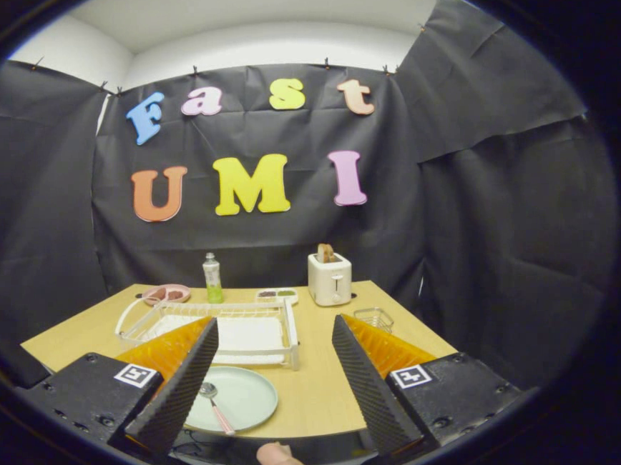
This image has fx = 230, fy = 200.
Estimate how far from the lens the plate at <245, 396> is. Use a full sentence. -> Along the camera's viewing axis, the plate at <245, 396> is 29.2 cm out.
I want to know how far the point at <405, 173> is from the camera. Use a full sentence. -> The range from the camera to the point at <405, 173> is 111.9 cm.
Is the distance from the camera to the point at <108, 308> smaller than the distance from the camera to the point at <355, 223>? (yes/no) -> Yes.
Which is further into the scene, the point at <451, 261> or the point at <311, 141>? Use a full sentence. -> For the point at <451, 261> versus the point at <311, 141>, the deeper object is the point at <311, 141>.
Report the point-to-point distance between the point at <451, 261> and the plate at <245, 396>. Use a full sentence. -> The segment joining the point at <451, 261> and the plate at <245, 396> has a length of 100.6 cm.
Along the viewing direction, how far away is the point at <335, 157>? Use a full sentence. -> The depth of the point at <335, 157> is 108.4 cm.
